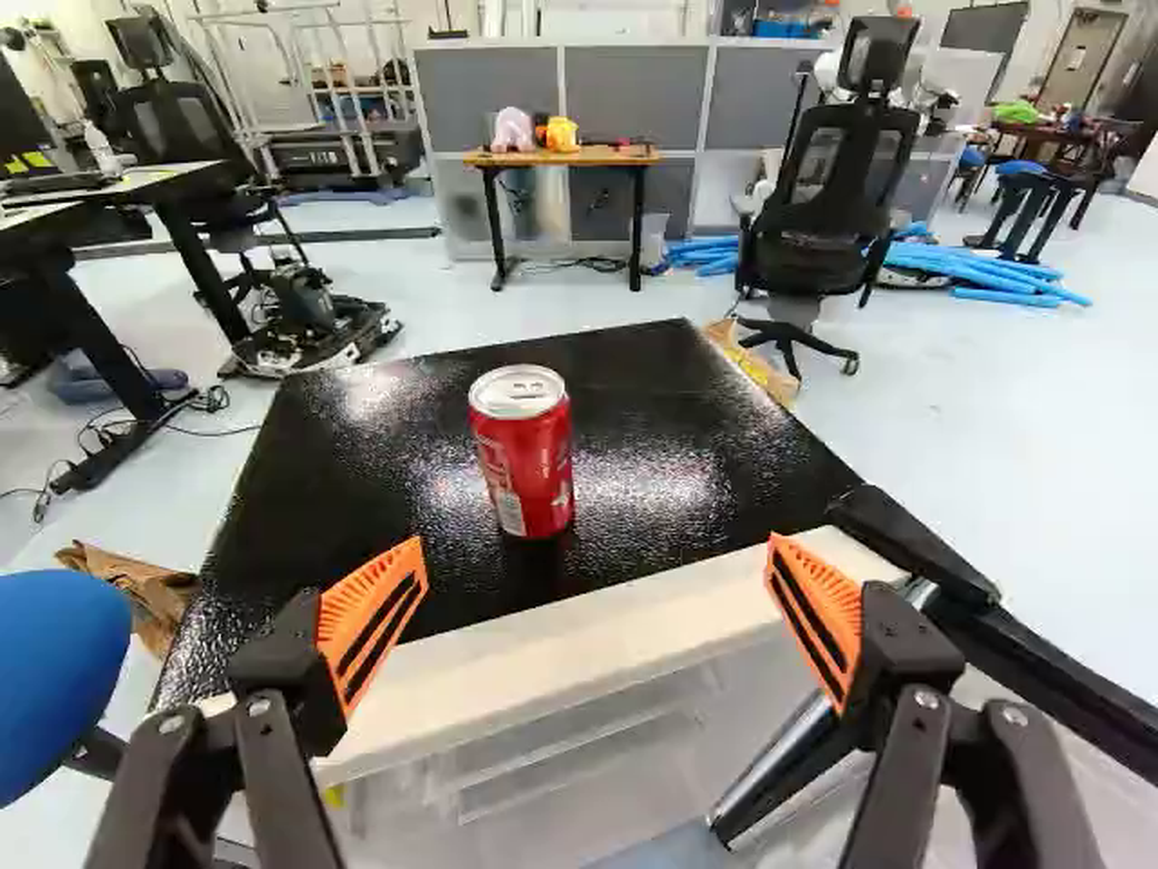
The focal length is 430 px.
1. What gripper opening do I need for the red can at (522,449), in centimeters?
5.3 cm.
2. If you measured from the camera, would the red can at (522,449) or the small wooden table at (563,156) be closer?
The red can.
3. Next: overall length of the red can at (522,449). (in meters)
0.113 m.
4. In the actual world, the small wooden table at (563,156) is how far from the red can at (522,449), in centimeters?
249.2 cm.
